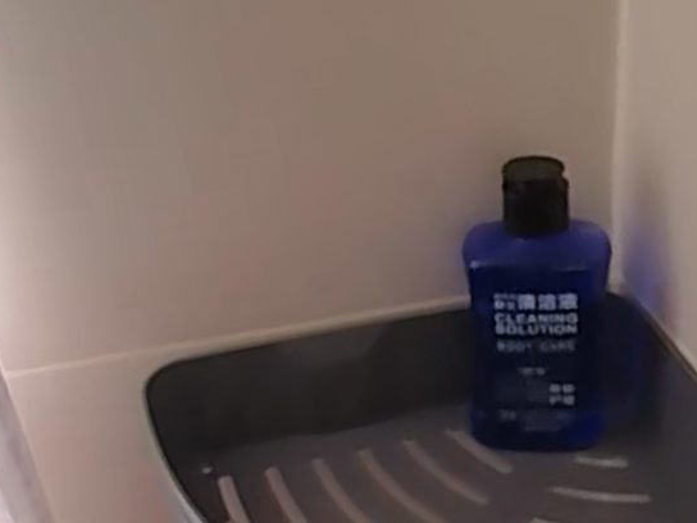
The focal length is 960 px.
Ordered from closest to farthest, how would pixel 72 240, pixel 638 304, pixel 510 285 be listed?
pixel 510 285, pixel 638 304, pixel 72 240

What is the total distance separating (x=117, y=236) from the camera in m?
0.566

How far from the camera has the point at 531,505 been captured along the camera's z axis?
395mm

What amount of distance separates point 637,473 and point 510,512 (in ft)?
0.191

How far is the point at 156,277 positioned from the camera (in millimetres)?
586

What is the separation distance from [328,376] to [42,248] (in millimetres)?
228

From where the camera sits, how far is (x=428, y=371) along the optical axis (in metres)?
0.451

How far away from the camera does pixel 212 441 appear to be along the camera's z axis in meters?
0.443

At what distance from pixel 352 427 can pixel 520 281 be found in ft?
0.394

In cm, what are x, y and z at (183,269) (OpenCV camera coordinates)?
(-9.9, 0.5, 58.4)

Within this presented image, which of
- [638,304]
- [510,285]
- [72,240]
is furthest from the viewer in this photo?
[72,240]

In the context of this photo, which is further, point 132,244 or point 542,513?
point 132,244

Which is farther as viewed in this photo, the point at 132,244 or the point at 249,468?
the point at 132,244

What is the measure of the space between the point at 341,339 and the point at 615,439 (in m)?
0.129

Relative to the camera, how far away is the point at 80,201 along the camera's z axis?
0.548 m

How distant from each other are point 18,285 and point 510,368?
0.326 meters

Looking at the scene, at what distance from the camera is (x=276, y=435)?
0.452 metres

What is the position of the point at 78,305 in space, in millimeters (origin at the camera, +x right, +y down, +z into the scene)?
(-165, 27, 596)

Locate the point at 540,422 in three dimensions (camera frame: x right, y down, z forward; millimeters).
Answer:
(83, 69, 412)

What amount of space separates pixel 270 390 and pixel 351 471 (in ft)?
0.177

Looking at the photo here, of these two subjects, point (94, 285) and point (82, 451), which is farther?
point (94, 285)

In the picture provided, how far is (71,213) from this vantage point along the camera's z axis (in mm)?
554

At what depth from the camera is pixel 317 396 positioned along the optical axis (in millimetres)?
438
